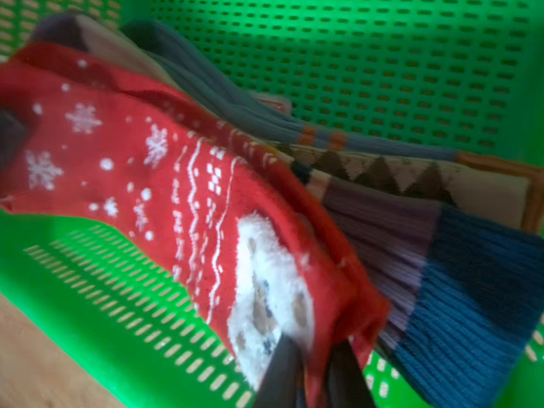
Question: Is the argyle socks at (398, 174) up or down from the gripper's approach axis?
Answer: Up.

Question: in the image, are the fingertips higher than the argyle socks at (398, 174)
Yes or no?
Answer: No.

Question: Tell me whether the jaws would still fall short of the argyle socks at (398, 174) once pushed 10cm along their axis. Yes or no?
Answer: No.

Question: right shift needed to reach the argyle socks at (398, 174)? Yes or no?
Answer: Yes.

